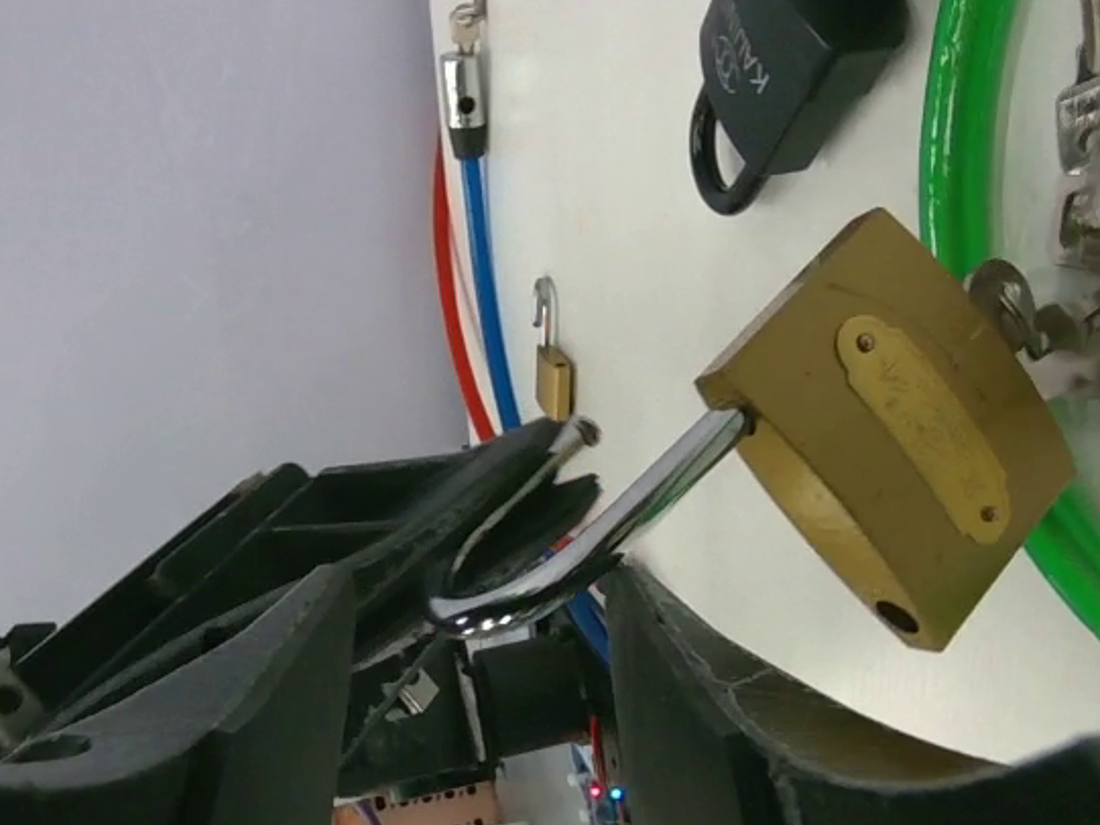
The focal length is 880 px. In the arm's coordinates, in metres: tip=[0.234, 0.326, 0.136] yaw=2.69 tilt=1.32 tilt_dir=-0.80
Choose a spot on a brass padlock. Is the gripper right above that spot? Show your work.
Brass padlock: pixel (903, 452)
Going straight down, the gripper lands at: (532, 570)
Gap right in the image: about 0.005 m
Gap up in the image: about 0.017 m
Image right, in the arm's axes = (cos(yaw), sin(yaw)) = (cos(2.69), sin(2.69)) = (-0.900, 0.436)
Image up, in the arm's axes = (-sin(yaw), cos(yaw)) = (-0.436, -0.900)
Move = gap right * image right + gap up * image up = 0.005 * (-0.900, 0.436) + 0.017 * (-0.436, -0.900) = (-0.012, -0.013) m
New position = tip + move = (0.234, 0.326) + (-0.012, -0.013) = (0.222, 0.313) m
Length of the move = sqrt((-0.012)^2 + (-0.013)^2) = 0.018 m
Lined up (within 0.02 m)? 0.018 < 0.02, so yes
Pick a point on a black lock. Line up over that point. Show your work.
Black lock: pixel (796, 45)
Going straight down, the gripper lands at: (532, 570)
Gap right in the image: about -0.084 m, after correcting for the viewing angle (in raw pixels, the point is right of the landing spot)
Gap up in the image: about 0.073 m
Image right, in the arm's axes = (cos(yaw), sin(yaw)) = (cos(2.69), sin(2.69)) = (-0.900, 0.436)
Image up, in the arm's axes = (-sin(yaw), cos(yaw)) = (-0.436, -0.900)
Move = gap right * image right + gap up * image up = -0.084 * (-0.900, 0.436) + 0.073 * (-0.436, -0.900) = (0.044, -0.102) m
New position = tip + move = (0.234, 0.326) + (0.044, -0.102) = (0.278, 0.224) m
Length of the move = sqrt(0.044^2 + (-0.102)^2) = 0.111 m
Already lined up (within 0.02 m)? 0.111 >= 0.02, so no
